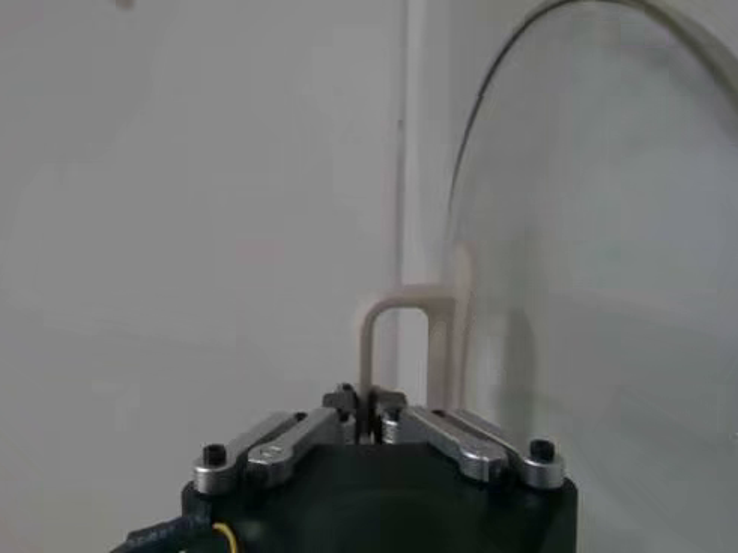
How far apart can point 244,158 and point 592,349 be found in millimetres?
440

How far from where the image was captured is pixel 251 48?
51.5 centimetres

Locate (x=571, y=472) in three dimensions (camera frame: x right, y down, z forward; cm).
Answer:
(8.1, 7.8, 20.0)

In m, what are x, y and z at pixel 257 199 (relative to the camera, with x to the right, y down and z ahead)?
(-0.124, -0.086, 0.544)

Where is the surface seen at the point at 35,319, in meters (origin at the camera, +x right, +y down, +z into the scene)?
(-0.388, 0.050, 0.546)

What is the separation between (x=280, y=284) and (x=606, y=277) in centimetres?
43.0

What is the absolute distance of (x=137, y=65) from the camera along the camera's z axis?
506mm

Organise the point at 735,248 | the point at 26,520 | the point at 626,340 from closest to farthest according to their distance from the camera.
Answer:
the point at 735,248
the point at 626,340
the point at 26,520

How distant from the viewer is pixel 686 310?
0.466 feet

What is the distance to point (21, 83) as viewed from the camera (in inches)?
19.59

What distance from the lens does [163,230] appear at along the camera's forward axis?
541mm

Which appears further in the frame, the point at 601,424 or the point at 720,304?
the point at 601,424

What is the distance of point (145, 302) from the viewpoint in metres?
0.554

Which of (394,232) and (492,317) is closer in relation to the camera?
(492,317)

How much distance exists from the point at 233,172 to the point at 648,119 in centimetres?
45.2

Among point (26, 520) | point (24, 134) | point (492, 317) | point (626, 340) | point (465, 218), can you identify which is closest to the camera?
point (626, 340)

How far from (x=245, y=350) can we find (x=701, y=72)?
1.699 feet

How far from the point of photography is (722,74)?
128mm

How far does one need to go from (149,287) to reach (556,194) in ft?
1.563

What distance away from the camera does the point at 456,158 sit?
346mm

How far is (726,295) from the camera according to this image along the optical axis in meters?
0.129

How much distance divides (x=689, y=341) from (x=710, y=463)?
3.2 cm

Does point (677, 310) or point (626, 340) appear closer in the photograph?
point (677, 310)
